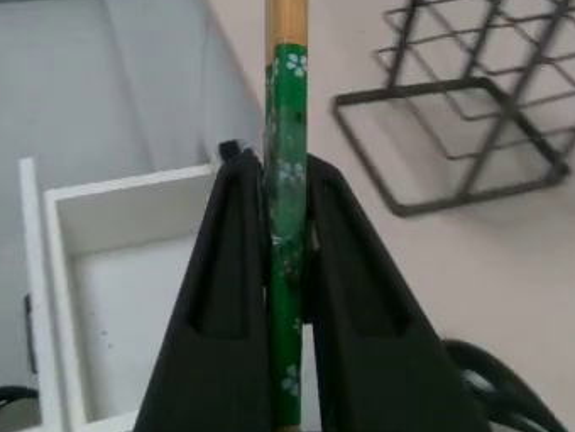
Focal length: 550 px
which of the spot at pixel (137, 166) and the spot at pixel (19, 368) does the camera see from farther away the spot at pixel (137, 166)
Verify: the spot at pixel (142, 210) has smaller depth from the camera than the spot at pixel (53, 94). yes
Is the spot at pixel (61, 38) or the spot at pixel (514, 173) the nearer one? the spot at pixel (514, 173)
Quick sanity check: the spot at pixel (428, 161) more than 200mm out from the camera? yes
Estimate, in the real 3D scene, the distance from the spot at pixel (53, 94) to the spot at pixel (61, 38). 249mm
